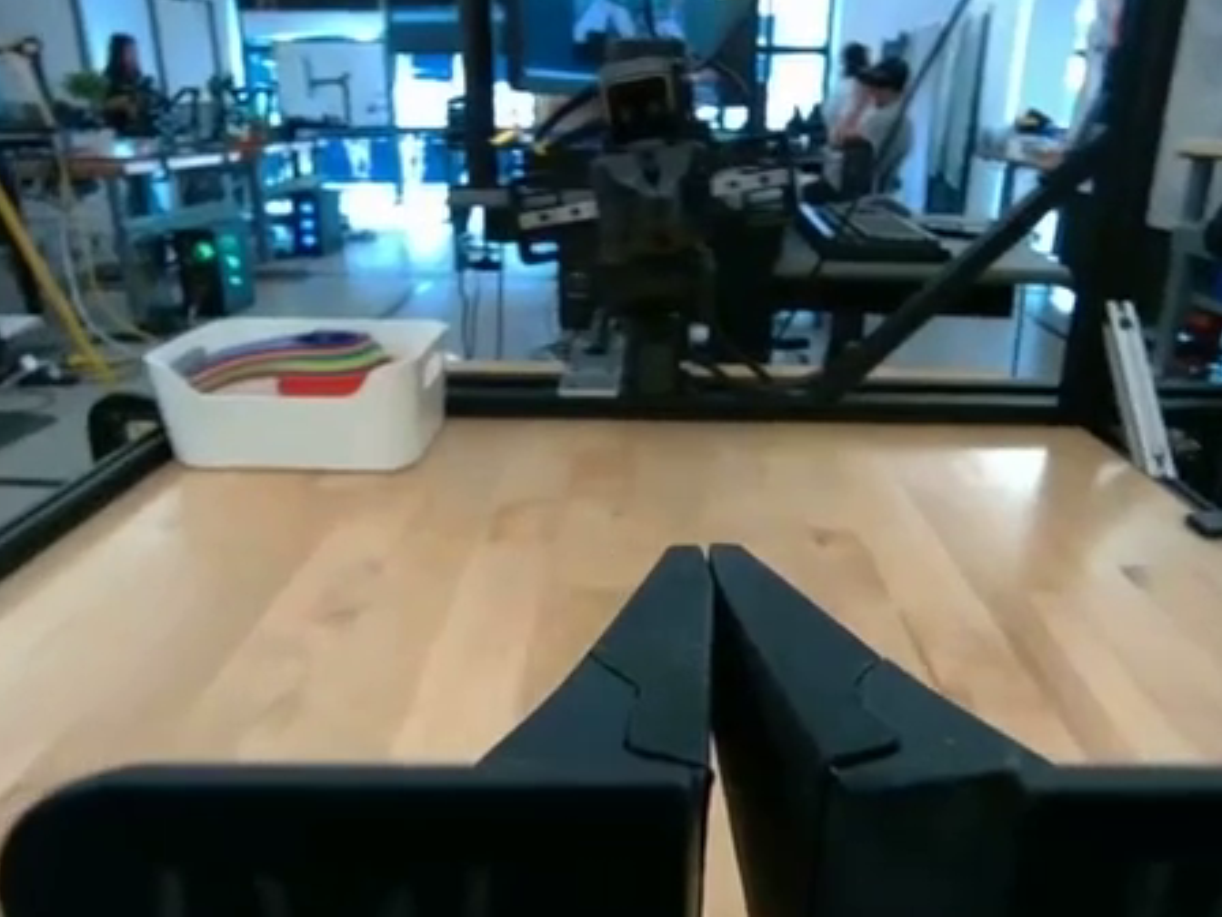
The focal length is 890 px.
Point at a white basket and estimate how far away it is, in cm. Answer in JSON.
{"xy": [364, 432], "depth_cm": 62.3}
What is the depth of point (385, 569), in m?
0.502
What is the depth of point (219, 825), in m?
0.035
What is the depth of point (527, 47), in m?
1.038
